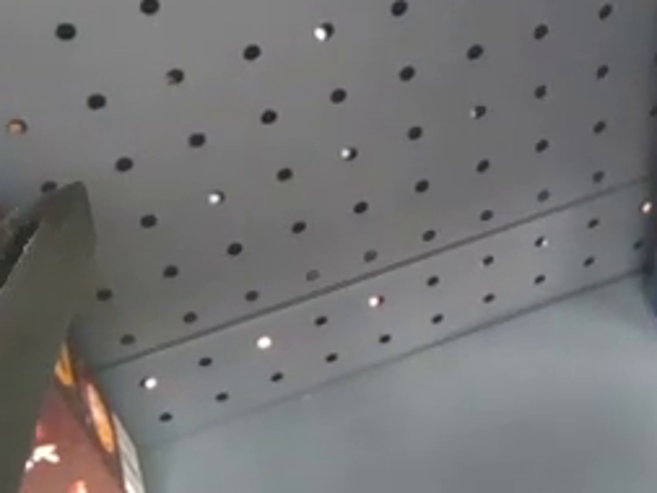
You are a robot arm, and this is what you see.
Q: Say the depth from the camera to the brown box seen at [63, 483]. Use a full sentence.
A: The depth at the brown box seen at [63, 483] is 0.275 m.
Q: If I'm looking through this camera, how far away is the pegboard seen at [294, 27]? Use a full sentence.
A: In camera coordinates, the pegboard seen at [294, 27] has a depth of 0.249 m.
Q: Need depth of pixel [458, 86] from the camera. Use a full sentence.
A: From the look of it, pixel [458, 86] is 0.284 m from the camera.
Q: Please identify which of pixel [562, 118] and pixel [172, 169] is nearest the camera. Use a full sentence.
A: Of pixel [562, 118] and pixel [172, 169], nearest the camera position is pixel [172, 169].
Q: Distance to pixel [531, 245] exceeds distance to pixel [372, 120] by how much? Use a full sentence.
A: The camera's distance to pixel [531, 245] is greater than its distance to pixel [372, 120] by 0.067 m.
